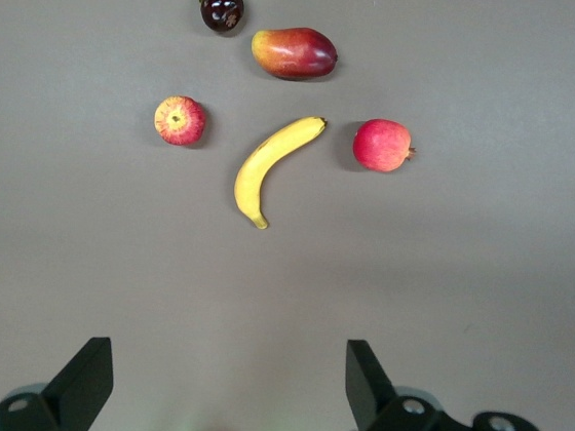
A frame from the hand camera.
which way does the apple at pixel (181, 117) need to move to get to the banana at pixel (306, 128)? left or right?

Right.

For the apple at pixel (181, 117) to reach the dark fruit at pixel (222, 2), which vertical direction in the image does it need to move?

Up.

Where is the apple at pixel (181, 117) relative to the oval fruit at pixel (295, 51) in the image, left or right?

Left.

